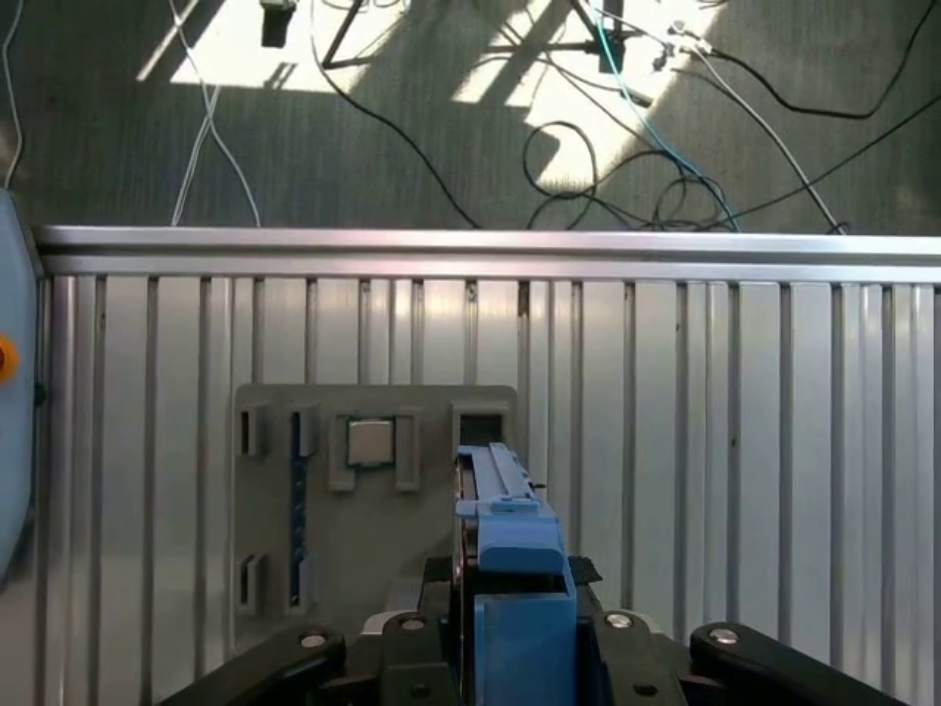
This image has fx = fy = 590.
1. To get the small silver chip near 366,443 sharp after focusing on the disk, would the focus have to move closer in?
no
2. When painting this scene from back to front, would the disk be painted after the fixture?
yes
